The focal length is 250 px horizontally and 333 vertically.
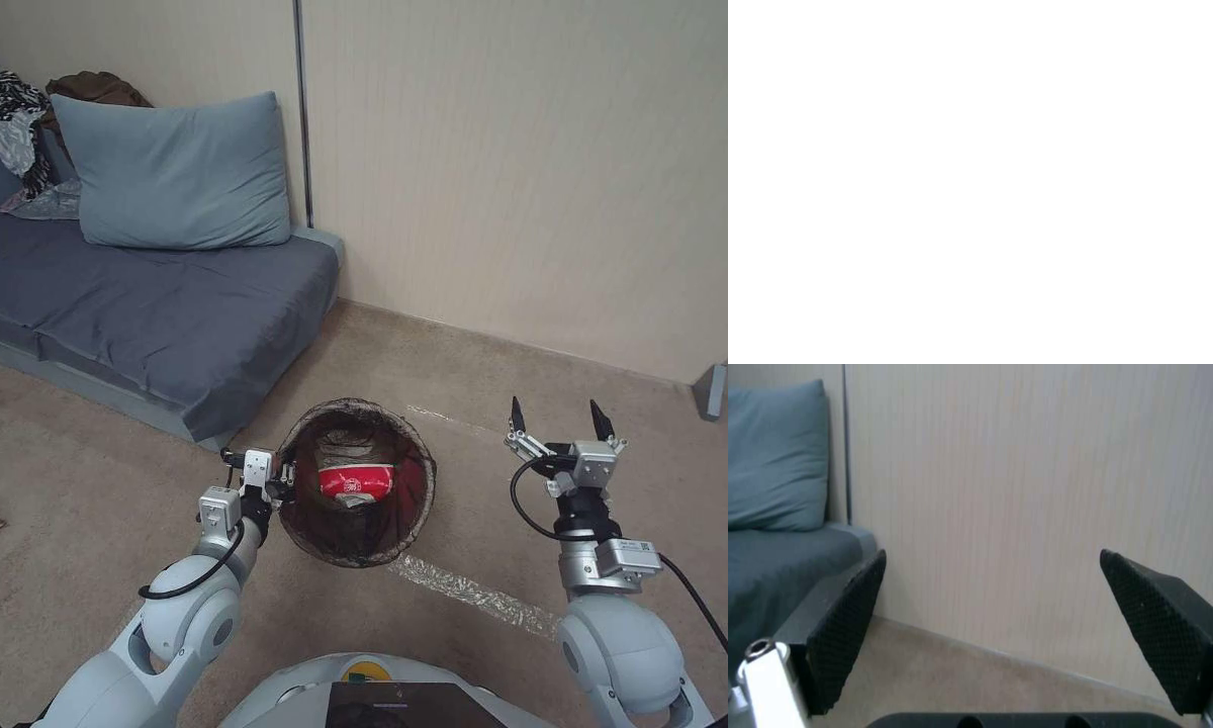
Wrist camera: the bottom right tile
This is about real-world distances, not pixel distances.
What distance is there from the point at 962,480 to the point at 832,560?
425 mm

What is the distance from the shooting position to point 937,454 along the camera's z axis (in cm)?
79.7

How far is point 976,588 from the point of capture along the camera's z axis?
851mm

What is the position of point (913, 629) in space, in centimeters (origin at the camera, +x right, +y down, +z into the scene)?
(-22.4, 24.0, 95.4)

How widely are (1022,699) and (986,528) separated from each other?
15.55 inches

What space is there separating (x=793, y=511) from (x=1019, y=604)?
0.764 metres

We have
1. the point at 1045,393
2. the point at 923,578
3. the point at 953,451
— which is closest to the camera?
the point at 1045,393

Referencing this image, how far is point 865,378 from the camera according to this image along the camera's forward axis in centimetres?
82.6

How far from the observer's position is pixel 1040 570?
766 millimetres

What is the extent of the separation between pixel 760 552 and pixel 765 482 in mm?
234

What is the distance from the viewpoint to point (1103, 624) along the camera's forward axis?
0.735 m

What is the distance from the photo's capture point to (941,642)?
0.904m

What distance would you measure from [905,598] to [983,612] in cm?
31.5

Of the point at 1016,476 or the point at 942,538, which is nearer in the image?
the point at 1016,476

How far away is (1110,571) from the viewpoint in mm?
112

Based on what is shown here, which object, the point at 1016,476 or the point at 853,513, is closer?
the point at 1016,476

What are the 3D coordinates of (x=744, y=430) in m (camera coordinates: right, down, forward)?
(-0.729, -0.279, 0.780)

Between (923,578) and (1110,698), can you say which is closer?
(1110,698)

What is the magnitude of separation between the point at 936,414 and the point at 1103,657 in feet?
2.512

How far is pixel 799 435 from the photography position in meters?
0.823

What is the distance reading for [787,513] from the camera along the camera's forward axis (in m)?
0.777

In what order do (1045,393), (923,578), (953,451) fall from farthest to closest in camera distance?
1. (923,578)
2. (953,451)
3. (1045,393)

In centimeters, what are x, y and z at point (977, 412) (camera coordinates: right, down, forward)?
(1.7, -30.0, 72.8)
